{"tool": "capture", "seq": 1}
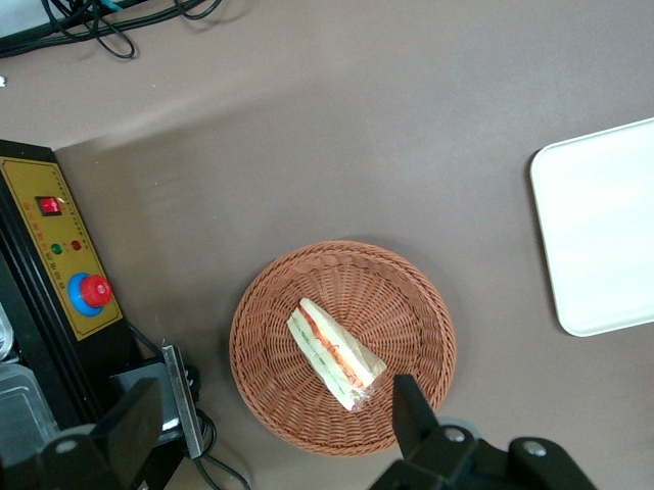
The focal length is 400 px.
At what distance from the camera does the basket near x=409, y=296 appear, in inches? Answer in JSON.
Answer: {"estimate_in": 21.2}
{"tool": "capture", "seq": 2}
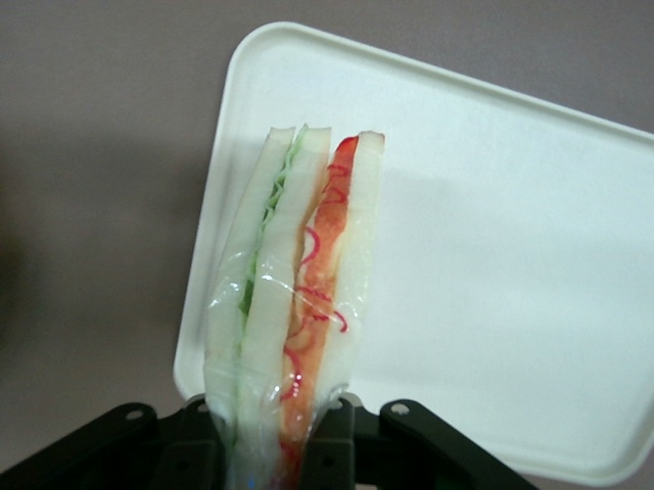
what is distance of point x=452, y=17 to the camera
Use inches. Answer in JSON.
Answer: {"estimate_in": 9.3}
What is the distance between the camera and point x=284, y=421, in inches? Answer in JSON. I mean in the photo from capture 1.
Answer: {"estimate_in": 21.5}
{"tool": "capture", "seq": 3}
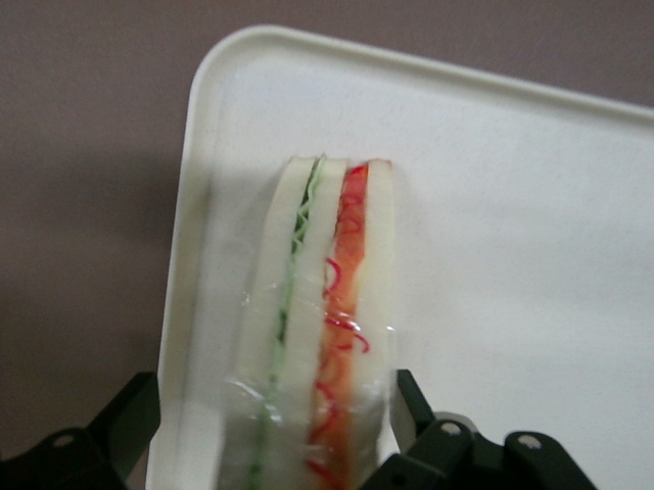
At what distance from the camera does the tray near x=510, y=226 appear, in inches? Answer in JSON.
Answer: {"estimate_in": 7.5}
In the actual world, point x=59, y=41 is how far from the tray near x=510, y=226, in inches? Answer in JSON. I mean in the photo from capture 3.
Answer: {"estimate_in": 8.9}
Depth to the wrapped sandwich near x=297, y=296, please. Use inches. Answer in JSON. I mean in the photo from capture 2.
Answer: {"estimate_in": 5.0}
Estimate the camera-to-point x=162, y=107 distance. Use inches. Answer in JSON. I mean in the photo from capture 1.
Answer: {"estimate_in": 21.3}
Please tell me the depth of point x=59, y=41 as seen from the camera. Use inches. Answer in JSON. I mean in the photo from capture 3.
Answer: {"estimate_in": 7.0}
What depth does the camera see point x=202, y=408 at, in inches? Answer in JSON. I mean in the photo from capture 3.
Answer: {"estimate_in": 8.3}
